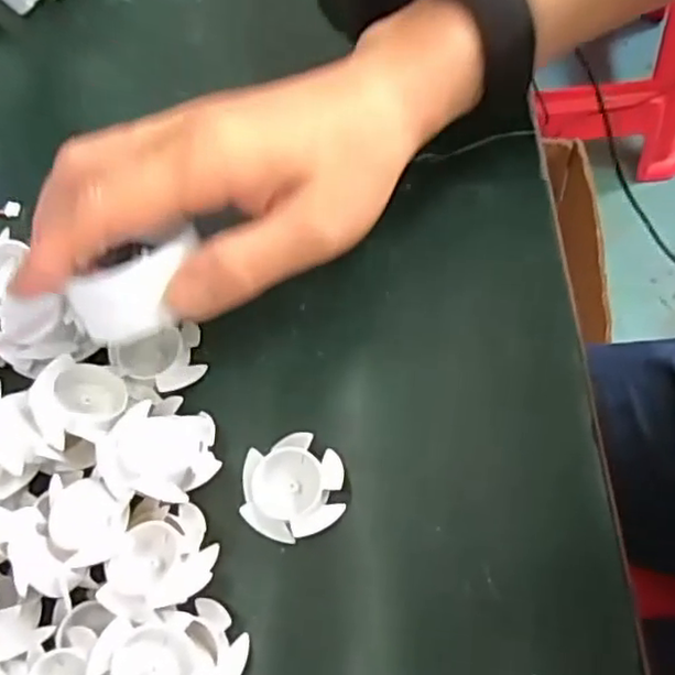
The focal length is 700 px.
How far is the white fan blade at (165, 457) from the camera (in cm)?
26.9
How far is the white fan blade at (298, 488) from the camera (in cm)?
27.2
